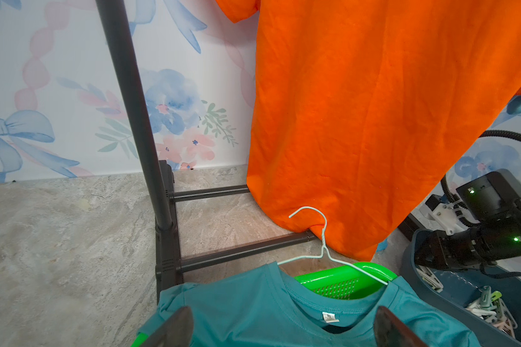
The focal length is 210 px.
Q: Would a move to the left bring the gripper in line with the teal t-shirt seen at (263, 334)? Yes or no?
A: yes
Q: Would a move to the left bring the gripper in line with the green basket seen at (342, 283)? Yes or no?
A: no
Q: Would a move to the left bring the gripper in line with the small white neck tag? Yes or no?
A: no
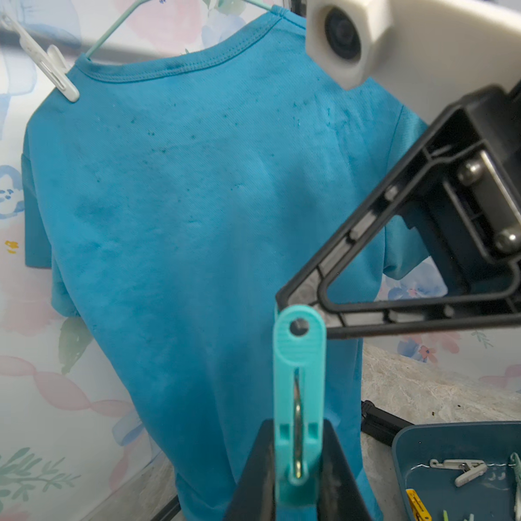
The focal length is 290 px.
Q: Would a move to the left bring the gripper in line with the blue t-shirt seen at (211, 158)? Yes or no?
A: yes
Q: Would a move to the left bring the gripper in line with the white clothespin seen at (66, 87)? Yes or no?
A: yes
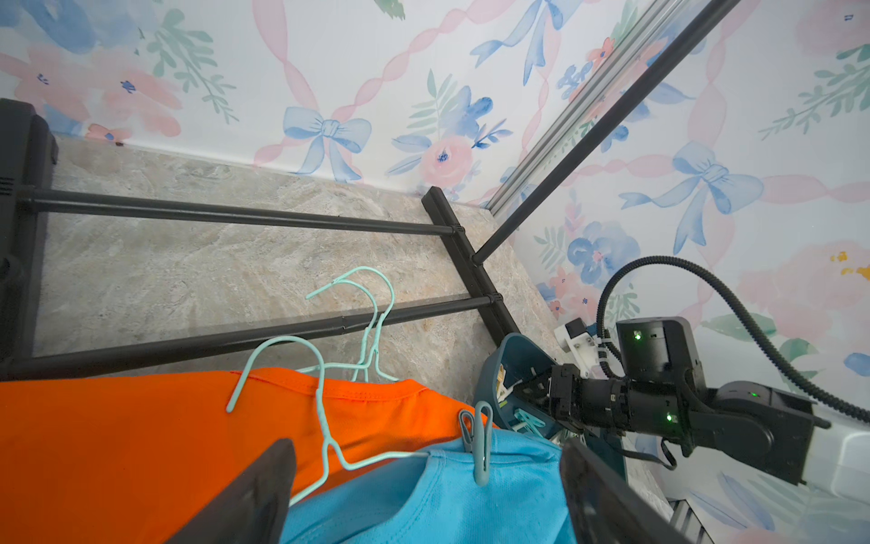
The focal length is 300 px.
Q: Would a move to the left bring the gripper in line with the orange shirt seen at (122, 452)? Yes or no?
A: yes
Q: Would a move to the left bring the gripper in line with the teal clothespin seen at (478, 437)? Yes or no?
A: no
